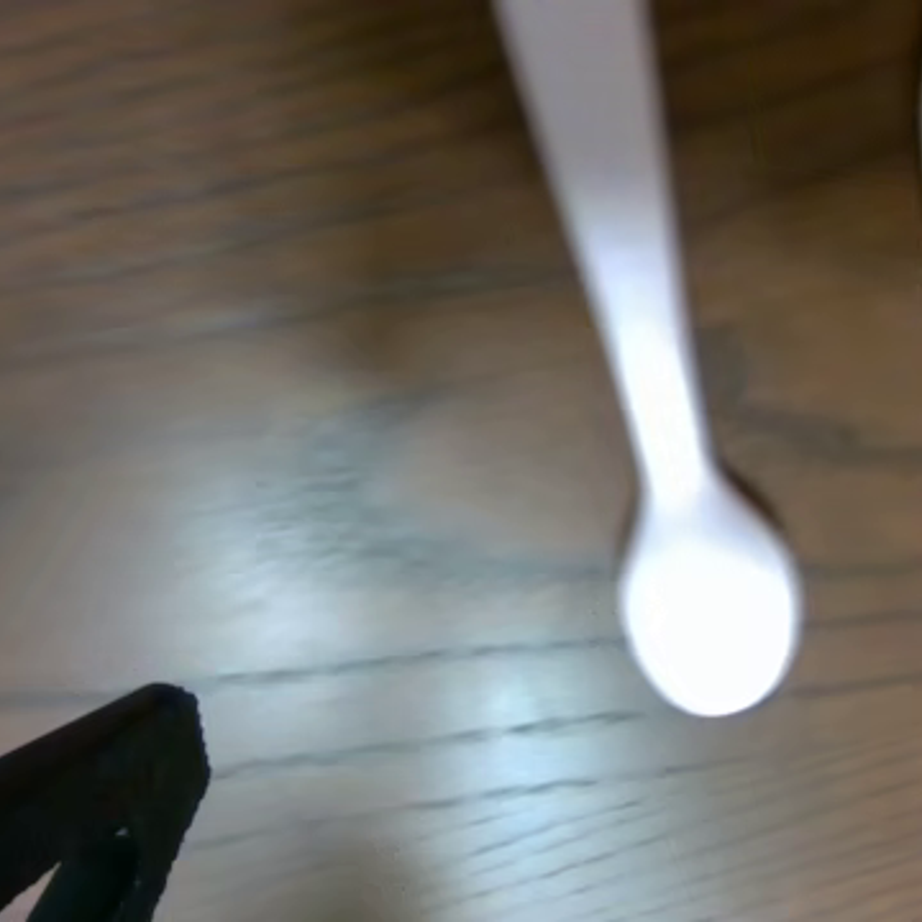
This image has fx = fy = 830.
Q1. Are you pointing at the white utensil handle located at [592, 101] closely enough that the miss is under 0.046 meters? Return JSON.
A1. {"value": false}

